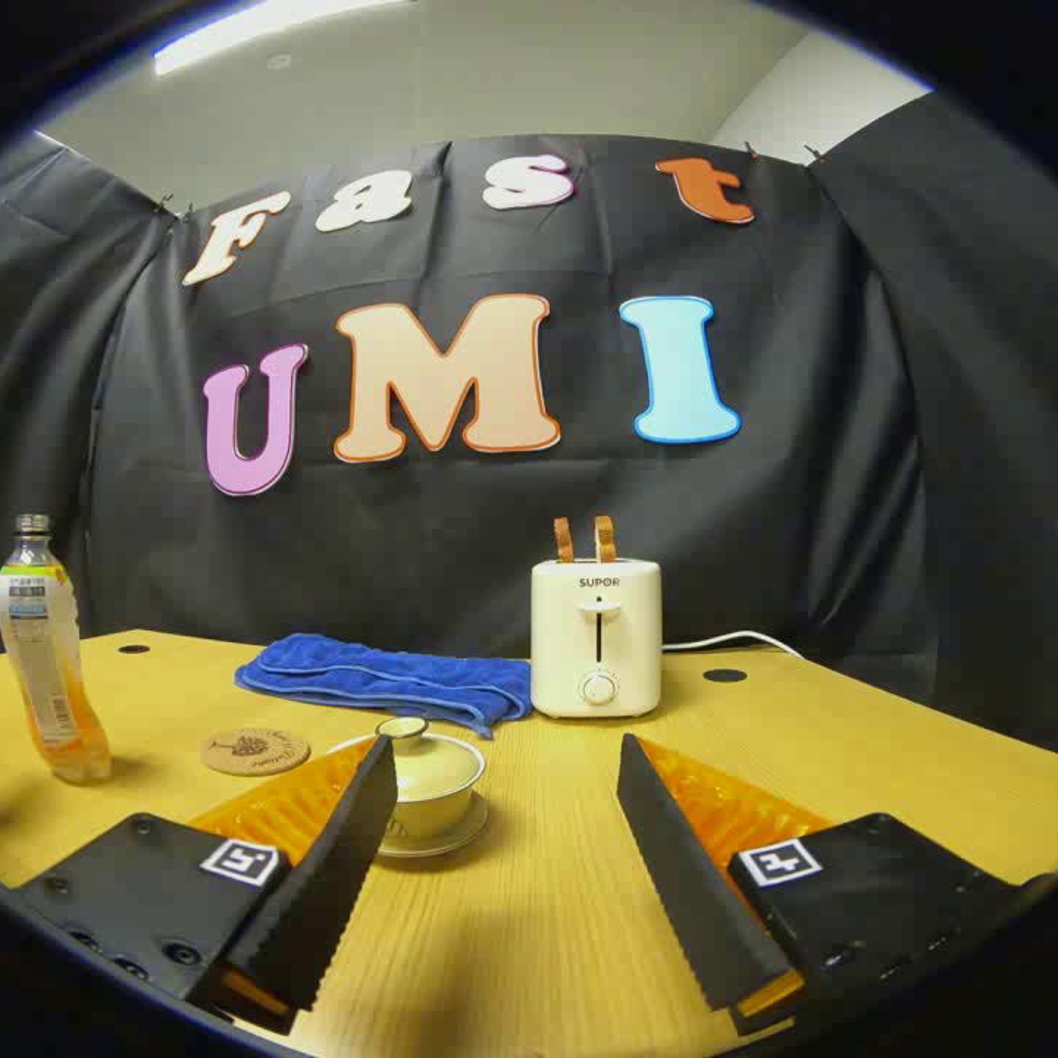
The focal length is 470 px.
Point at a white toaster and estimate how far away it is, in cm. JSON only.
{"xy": [594, 637], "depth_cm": 43.5}
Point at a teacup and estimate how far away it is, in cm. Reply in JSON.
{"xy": [431, 779], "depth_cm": 20.7}
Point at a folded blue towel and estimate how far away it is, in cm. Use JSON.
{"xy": [384, 679], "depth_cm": 49.0}
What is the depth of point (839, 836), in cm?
6.0
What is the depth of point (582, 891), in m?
0.174
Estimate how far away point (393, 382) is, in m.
0.753
